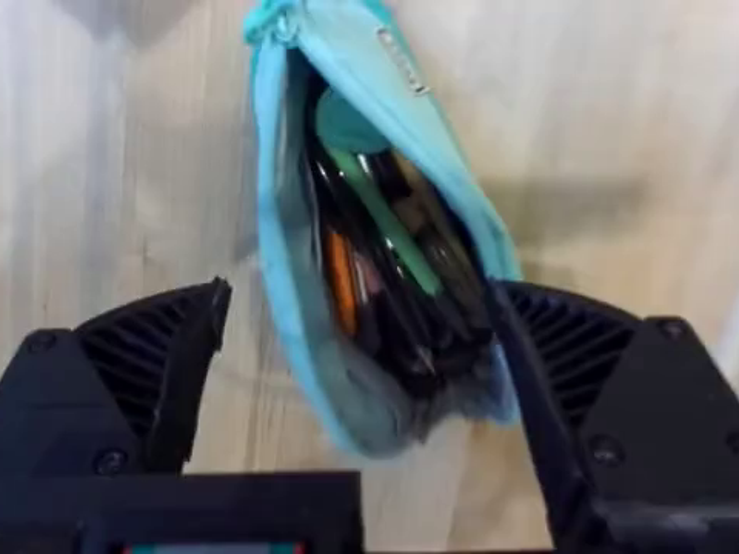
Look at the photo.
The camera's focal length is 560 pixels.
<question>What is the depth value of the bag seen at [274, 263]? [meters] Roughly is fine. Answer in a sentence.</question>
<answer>The bag seen at [274, 263] sits 0.24 m from the camera.</answer>
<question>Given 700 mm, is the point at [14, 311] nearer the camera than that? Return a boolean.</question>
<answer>true</answer>
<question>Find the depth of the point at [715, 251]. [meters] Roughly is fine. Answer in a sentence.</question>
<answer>In camera coordinates, the point at [715, 251] has a depth of 0.31 m.</answer>
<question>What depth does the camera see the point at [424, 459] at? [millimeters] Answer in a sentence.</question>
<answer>Seen from the camera, the point at [424, 459] lies at a depth of 352 mm.</answer>
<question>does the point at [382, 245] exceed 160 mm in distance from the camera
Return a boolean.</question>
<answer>true</answer>
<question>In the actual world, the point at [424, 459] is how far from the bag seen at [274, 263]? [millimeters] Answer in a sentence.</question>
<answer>From the point at [424, 459] to the bag seen at [274, 263] it is 179 mm.</answer>
